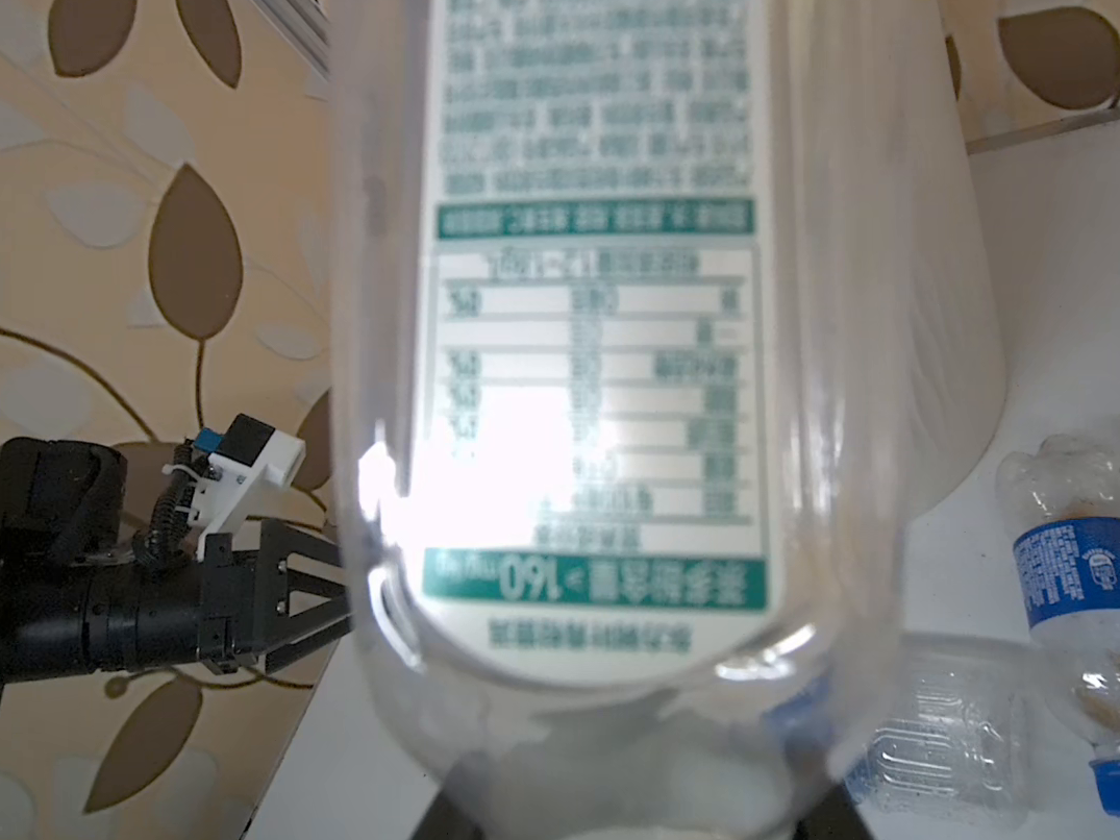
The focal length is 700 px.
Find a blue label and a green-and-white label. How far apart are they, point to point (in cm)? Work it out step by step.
Blue label: at (1087, 563), depth: about 31.4 cm
Green-and-white label: at (587, 528), depth: about 7.2 cm
Difference across the image: about 21.7 cm
Depth difference = 31.4 - 7.2 = 24.2 cm
Total distance = sqrt(difference across the image^2 + depth difference^2) = sqrt(21.7^2 + 24.2^2) = 32.5 cm
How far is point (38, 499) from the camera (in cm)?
39.8
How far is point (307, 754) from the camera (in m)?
0.63
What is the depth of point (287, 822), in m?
0.59
